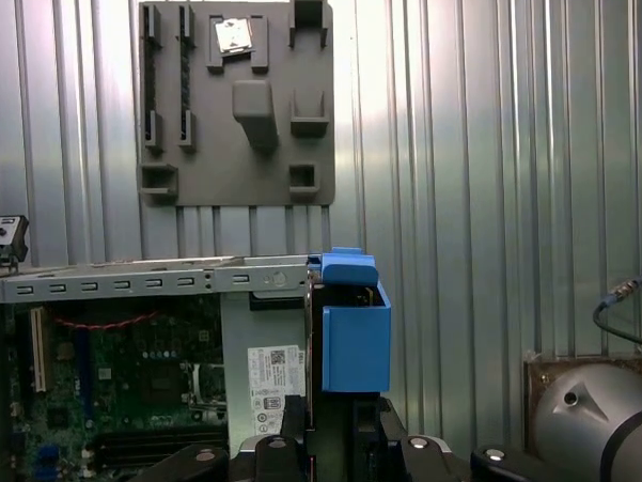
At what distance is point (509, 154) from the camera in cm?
48.2

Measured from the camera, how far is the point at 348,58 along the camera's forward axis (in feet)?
1.55

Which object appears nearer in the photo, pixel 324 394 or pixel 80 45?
pixel 324 394

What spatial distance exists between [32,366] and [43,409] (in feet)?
0.17

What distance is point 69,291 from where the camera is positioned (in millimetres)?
284

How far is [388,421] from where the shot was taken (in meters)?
0.13

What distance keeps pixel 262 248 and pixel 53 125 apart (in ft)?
0.86

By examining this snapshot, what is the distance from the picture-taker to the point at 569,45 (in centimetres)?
48.6

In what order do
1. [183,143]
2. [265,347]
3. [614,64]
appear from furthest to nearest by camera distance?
[614,64] → [183,143] → [265,347]

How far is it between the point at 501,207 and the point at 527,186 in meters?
0.04

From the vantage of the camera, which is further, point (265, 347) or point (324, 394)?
point (265, 347)

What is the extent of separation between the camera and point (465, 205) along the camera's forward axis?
18.88 inches

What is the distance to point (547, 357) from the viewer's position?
481 mm

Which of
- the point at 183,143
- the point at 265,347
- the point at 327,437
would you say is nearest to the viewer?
the point at 327,437

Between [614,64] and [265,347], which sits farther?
[614,64]

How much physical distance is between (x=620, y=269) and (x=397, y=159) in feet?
0.96

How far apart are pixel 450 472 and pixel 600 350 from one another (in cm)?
50.1

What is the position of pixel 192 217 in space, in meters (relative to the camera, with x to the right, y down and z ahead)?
(-0.140, -0.026, 0.461)

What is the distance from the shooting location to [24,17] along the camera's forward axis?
0.45m

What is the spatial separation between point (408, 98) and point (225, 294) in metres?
0.31

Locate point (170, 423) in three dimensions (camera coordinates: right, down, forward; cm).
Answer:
(-16.0, 19.4, 44.0)

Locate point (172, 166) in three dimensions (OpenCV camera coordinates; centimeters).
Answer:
(-15.3, -7.7, 43.5)

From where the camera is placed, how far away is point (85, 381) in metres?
0.43
